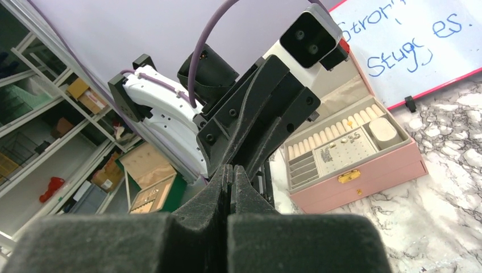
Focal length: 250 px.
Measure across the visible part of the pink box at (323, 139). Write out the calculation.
True span: about 22.7 cm
Edge pixels: (285, 154), (391, 115)
Span in pixels = sqrt((391 - 285)^2 + (154 - 115)^2) = 113 px
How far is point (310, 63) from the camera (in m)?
0.223
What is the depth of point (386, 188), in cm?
44.1
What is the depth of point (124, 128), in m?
2.423
